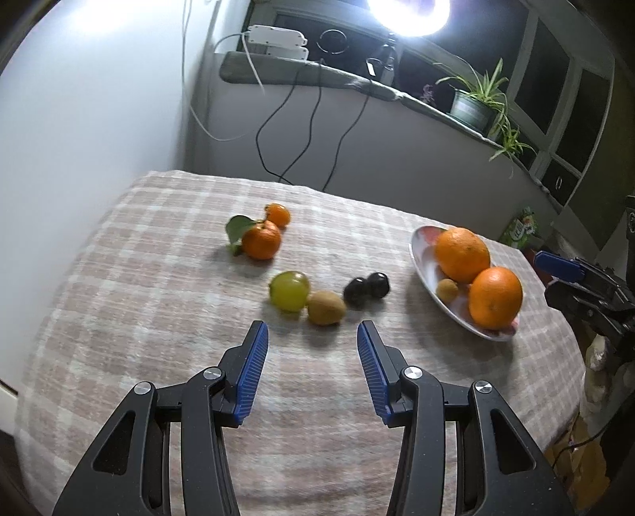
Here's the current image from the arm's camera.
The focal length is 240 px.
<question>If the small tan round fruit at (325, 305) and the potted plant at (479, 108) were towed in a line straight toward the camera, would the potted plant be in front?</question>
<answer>No.</answer>
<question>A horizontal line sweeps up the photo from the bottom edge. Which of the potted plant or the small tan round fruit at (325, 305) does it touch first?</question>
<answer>The small tan round fruit.</answer>
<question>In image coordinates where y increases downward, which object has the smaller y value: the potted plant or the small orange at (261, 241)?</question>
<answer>The potted plant.</answer>
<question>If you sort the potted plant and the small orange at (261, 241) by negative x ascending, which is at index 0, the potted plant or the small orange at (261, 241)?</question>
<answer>The potted plant.</answer>
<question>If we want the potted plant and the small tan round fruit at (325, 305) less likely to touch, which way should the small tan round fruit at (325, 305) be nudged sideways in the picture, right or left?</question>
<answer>Left.</answer>
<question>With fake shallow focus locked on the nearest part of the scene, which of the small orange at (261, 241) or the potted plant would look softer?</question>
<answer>The potted plant.</answer>
